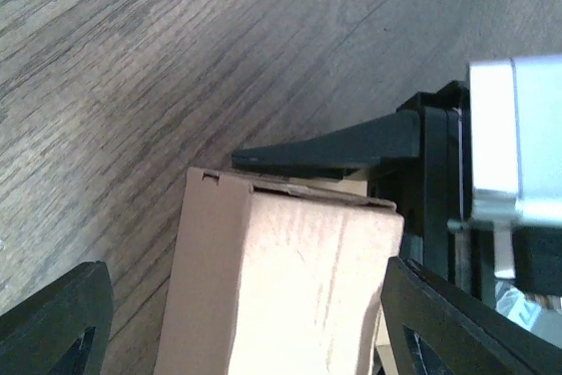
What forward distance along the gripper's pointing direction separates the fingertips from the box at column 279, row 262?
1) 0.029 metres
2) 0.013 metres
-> 1) 0.029 metres
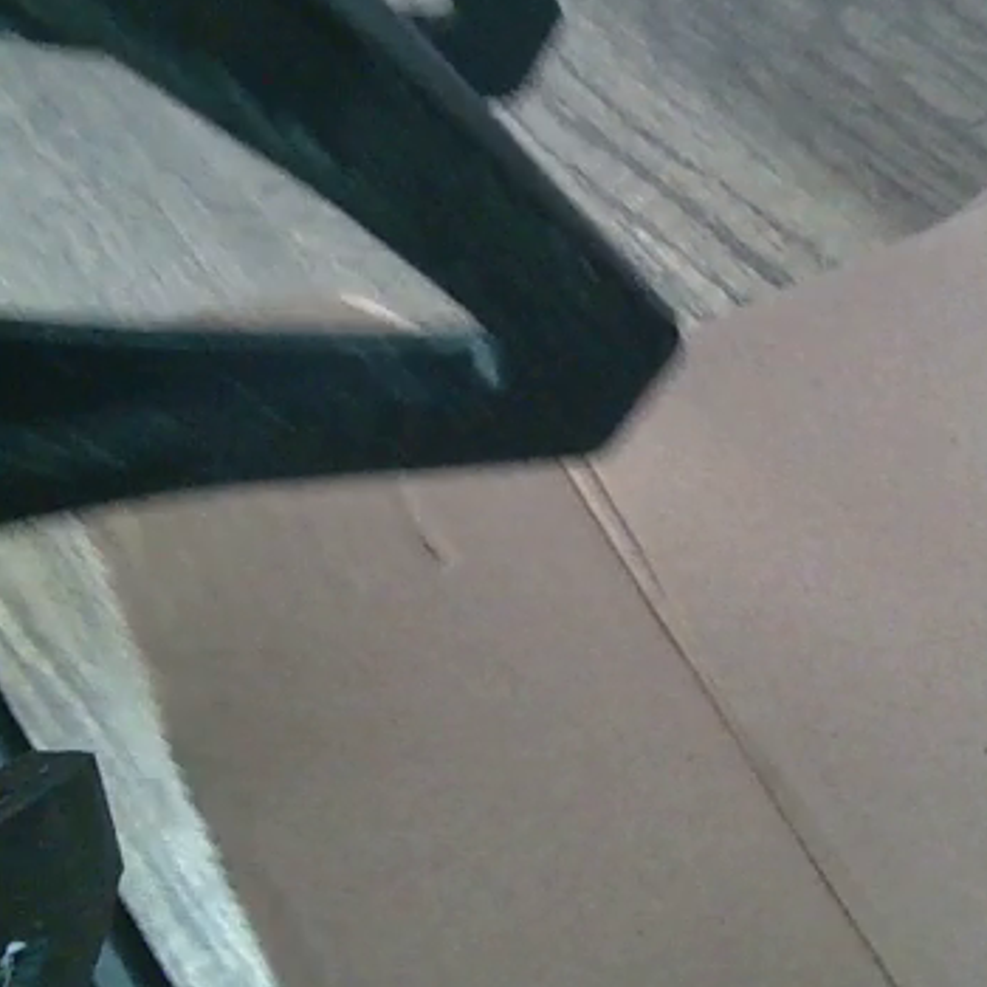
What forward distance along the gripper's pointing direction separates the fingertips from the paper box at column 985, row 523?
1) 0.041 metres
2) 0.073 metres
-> 2) 0.073 metres
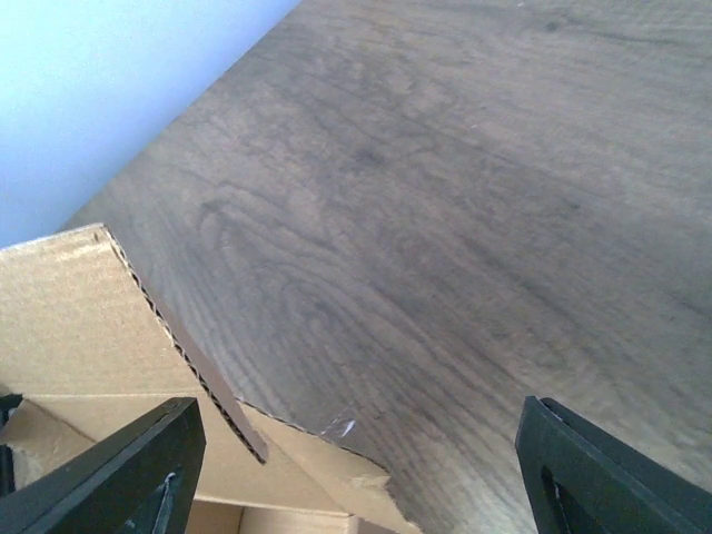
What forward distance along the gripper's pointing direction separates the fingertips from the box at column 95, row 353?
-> 0.031 metres
